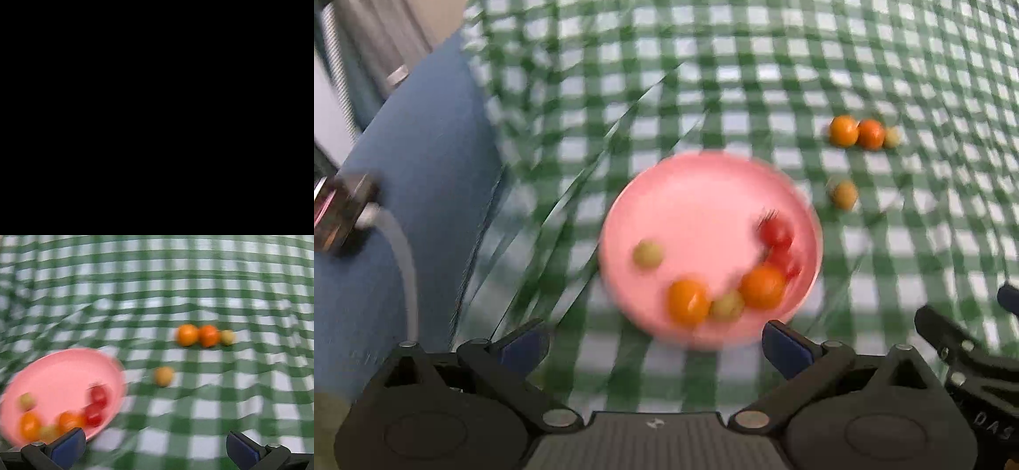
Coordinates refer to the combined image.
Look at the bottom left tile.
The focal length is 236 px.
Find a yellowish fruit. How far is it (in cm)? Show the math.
Location: (164, 376)
Opposite edges: (153, 376), (174, 376)
Apparent size = 174 - 153 = 21 px
Actual size ~ 2.9 cm
Distance from the camera = focal length * actual size / apparent size = 236 * 2.9 / 21 = 32.6 cm
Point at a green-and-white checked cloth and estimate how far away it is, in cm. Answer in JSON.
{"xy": [253, 292], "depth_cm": 48.8}
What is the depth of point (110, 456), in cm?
26.3
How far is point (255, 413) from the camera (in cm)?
27.9
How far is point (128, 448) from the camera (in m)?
0.269
